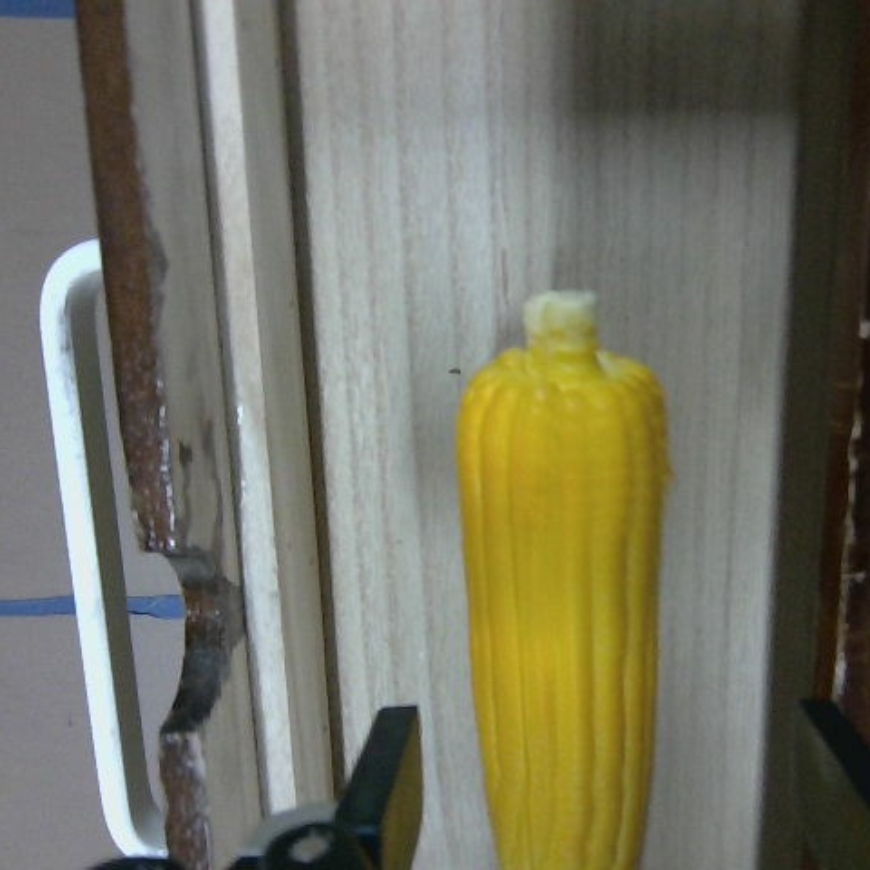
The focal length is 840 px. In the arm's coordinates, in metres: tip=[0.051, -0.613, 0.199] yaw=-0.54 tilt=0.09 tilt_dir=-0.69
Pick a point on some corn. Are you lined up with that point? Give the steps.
Corn: pixel (562, 417)
Where the gripper would land: (572, 646)
Error right in the picture ≈ -0.002 m
Error up in the picture ≈ 0.058 m
Picture right, in the arm's axes = (cos(yaw), sin(yaw)) = (cos(-0.54), sin(-0.54)) = (0.858, -0.514)
Picture up, in the arm's axes = (-sin(yaw), cos(yaw)) = (0.514, 0.858)
Move = error right · picture right + error up · picture up = -0.002 · (0.858, -0.514) + 0.058 · (0.514, 0.858) = (0.028, 0.051) m
Goal = tip + move = (0.051, -0.613) + (0.028, 0.051) = (0.079, -0.562) m
Distance to move = √(0.028² + 0.051²) = 0.058 m
Lined up (within 0.02 m)? 0.058 ≥ 0.02, so no
